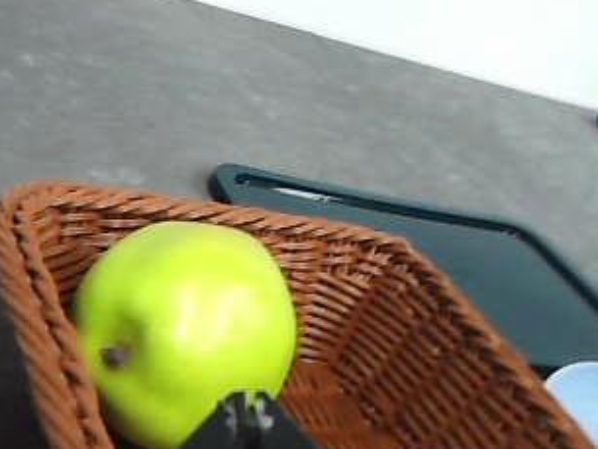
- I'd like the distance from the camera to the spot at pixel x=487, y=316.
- The camera is 521 millimeters from the spot at pixel x=487, y=316.
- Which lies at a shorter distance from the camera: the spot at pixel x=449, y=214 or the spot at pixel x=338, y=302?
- The spot at pixel x=338, y=302 is closer.
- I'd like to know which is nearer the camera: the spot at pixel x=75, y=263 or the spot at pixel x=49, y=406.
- I'd say the spot at pixel x=49, y=406.
